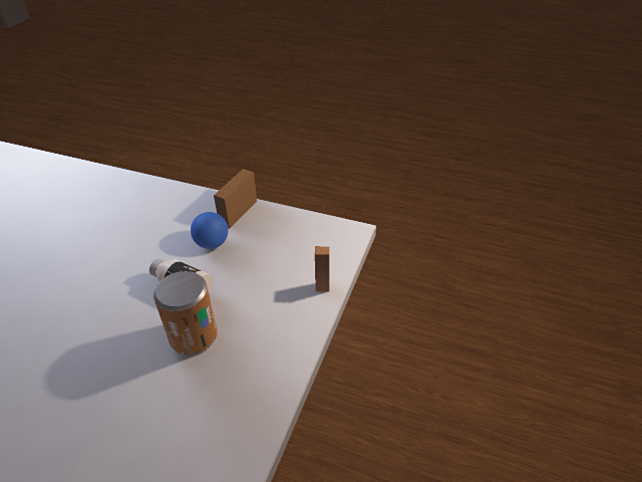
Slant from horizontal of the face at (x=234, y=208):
90 deg
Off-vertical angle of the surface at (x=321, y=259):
2 deg
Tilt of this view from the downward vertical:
47 deg
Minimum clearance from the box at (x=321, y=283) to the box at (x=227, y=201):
216 millimetres
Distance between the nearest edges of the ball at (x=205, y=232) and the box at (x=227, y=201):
16 millimetres
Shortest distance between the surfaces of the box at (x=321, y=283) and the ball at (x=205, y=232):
183 millimetres
